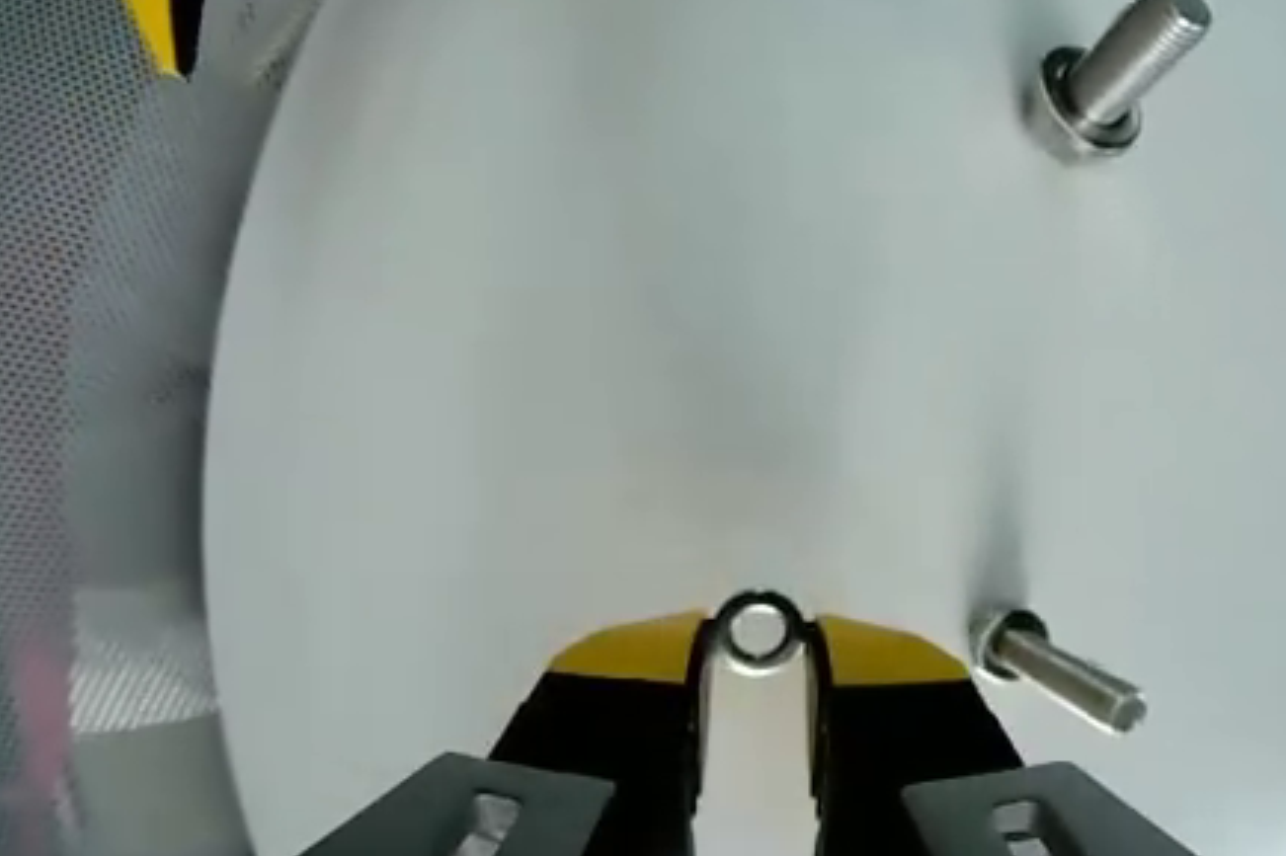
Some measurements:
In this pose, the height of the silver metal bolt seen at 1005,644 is 61 millimetres.
